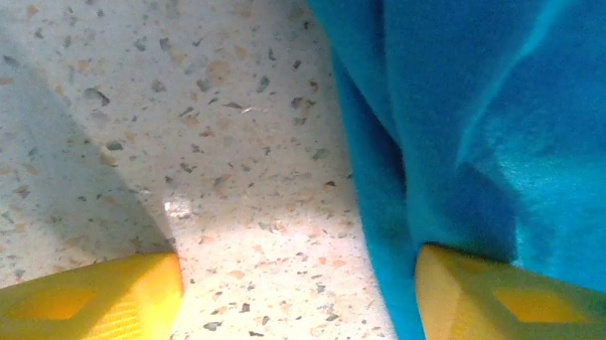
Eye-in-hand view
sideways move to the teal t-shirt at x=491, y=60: 4 centimeters to the right.
